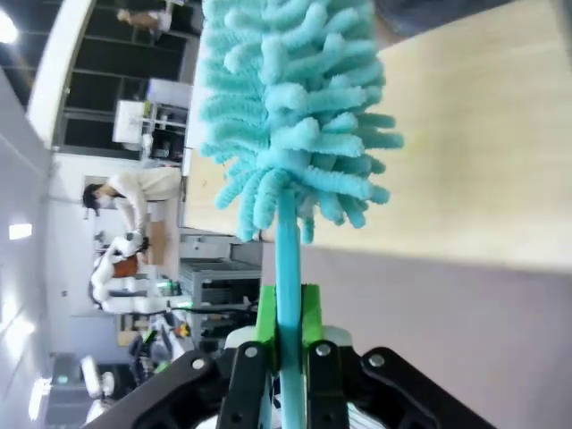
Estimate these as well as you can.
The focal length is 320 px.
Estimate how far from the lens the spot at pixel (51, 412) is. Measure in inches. 136.6 in
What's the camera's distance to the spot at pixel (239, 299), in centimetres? 254.3 cm
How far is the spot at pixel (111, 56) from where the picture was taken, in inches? 210.1 in
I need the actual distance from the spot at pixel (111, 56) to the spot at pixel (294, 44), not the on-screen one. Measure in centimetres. 717.5 cm
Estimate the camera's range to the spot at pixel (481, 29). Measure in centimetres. 18.7 cm
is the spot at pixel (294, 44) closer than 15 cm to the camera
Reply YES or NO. YES
